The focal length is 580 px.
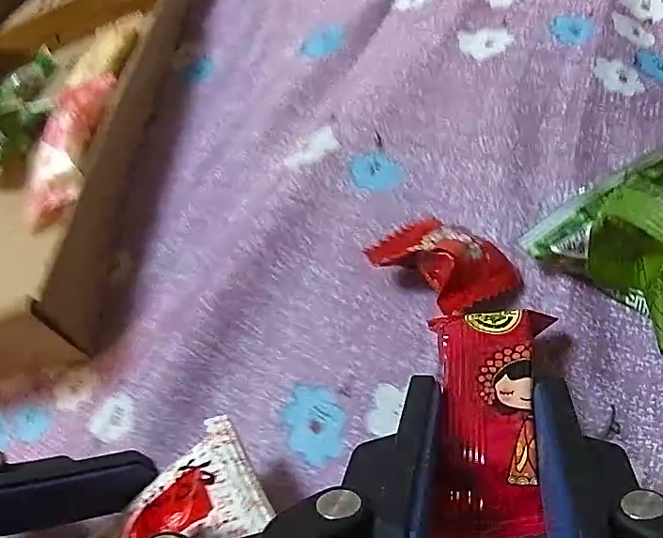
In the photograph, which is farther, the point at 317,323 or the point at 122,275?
the point at 122,275

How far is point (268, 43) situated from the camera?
0.299 metres

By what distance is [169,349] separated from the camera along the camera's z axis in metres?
0.190

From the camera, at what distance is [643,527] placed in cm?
6.6

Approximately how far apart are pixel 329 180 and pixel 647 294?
12.3 centimetres

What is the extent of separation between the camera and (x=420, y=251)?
16.9cm

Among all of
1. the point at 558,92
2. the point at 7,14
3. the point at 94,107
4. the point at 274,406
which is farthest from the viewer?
the point at 7,14

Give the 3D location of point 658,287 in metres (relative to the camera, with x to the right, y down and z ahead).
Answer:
(0.079, 0.005, 0.124)

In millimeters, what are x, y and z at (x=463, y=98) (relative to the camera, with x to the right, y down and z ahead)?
(51, -68, 218)

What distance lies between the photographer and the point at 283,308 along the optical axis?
189 millimetres

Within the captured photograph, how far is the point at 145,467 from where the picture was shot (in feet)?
0.493

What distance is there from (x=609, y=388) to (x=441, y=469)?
0.056 metres

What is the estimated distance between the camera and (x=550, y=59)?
0.713 feet

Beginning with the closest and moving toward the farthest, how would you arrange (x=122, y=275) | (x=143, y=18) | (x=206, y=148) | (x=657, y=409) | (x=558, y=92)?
(x=657, y=409), (x=558, y=92), (x=122, y=275), (x=206, y=148), (x=143, y=18)

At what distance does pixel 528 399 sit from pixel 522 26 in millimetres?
187

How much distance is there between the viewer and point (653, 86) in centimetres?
18.9

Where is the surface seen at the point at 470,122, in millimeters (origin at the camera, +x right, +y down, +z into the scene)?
(52, -56, 209)

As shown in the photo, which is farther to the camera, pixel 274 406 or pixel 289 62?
pixel 289 62

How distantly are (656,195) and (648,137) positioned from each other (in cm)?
6.3

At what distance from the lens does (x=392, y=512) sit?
0.263ft

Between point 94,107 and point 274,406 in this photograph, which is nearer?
point 274,406

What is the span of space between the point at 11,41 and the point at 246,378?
1.307 feet

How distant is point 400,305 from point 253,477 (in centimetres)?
6.9
